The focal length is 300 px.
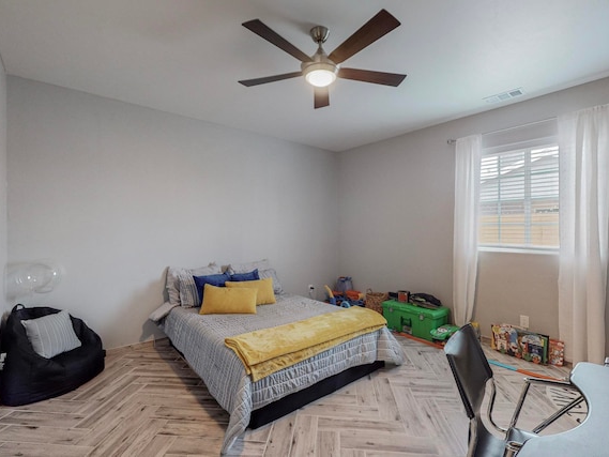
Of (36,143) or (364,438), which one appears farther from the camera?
(36,143)

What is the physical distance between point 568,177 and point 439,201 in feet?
4.27

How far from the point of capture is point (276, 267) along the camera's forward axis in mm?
4435

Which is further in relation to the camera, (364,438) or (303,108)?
(303,108)

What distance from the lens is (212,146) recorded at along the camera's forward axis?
3808 mm

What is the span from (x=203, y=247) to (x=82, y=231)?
48.5 inches

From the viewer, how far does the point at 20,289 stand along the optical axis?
8.66 ft

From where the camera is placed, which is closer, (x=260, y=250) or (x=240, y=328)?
(x=240, y=328)

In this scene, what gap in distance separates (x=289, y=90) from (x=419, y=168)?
2.13 meters

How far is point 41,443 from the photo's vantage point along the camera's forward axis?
1.87 metres

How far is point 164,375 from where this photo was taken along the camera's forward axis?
2702 millimetres

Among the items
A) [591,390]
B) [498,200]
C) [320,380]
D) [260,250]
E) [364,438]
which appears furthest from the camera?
[260,250]

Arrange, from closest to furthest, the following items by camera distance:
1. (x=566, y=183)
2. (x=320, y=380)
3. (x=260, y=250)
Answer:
(x=320, y=380) < (x=566, y=183) < (x=260, y=250)

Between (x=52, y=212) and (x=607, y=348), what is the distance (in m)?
5.23

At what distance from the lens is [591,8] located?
177 centimetres

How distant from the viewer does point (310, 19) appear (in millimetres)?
1906

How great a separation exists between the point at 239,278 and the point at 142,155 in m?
1.76

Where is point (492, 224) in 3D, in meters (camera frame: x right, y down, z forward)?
(2.18, -0.05, 3.37)

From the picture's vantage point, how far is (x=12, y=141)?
2696 mm

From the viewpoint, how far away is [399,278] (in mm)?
4274

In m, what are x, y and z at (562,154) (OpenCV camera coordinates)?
(2.48, -0.71, 2.79)

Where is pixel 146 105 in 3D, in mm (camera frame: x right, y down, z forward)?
(-1749, -1361, 3298)

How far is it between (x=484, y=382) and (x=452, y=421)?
3.56 ft
